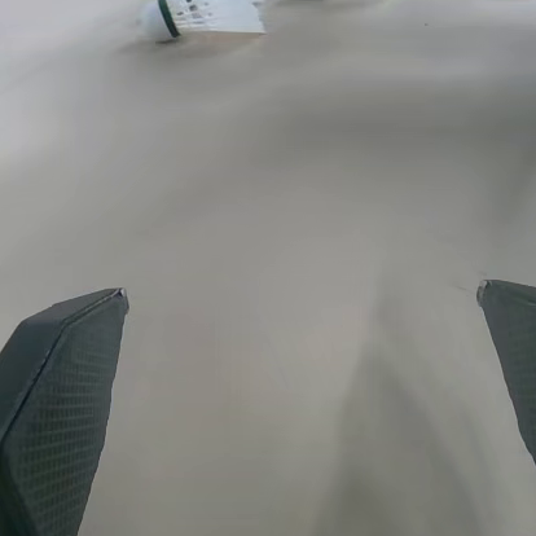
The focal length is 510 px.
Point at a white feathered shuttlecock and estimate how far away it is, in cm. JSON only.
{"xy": [200, 7], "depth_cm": 33.4}
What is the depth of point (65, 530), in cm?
6.9
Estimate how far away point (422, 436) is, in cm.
11.3
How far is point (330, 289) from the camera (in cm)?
15.2
